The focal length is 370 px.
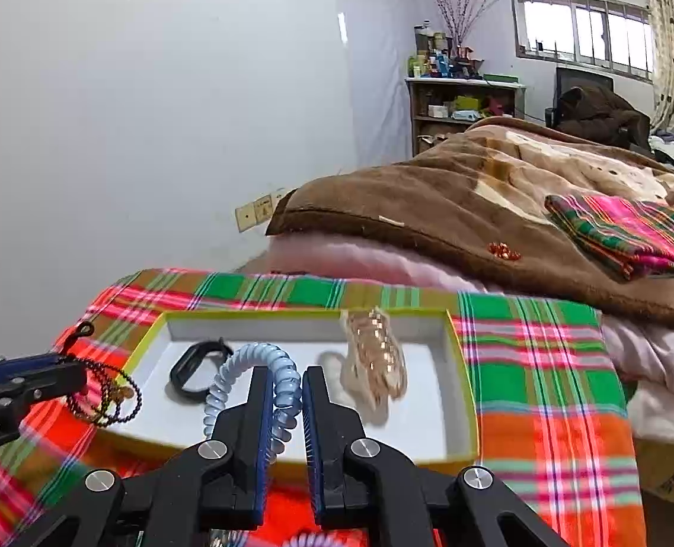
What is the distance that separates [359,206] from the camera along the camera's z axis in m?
0.56

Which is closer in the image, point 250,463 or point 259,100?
point 250,463

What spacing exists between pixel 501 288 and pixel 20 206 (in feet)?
3.38

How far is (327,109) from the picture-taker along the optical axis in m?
1.53

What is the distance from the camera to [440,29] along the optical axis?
2.10m

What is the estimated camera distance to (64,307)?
0.80 meters

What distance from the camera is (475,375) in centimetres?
28.6

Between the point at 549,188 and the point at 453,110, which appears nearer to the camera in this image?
the point at 549,188

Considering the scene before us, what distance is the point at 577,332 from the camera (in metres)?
0.31

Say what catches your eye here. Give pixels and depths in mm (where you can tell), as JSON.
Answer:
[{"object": "plaid cloth", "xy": [541, 363], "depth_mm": 288}, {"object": "black band", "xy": [197, 369]}, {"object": "pale blue spiral hair tie", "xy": [227, 380]}]

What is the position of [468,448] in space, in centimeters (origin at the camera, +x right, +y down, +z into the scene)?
(8.9, 11.2, 20.9)

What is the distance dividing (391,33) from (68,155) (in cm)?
191.2

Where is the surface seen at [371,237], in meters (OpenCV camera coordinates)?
(0.050, -0.052, 0.522)

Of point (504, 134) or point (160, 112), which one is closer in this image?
point (160, 112)

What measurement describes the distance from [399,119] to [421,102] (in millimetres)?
266

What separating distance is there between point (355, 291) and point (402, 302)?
0.06 metres

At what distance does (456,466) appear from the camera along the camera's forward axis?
0.19 meters

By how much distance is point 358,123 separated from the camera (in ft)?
5.78
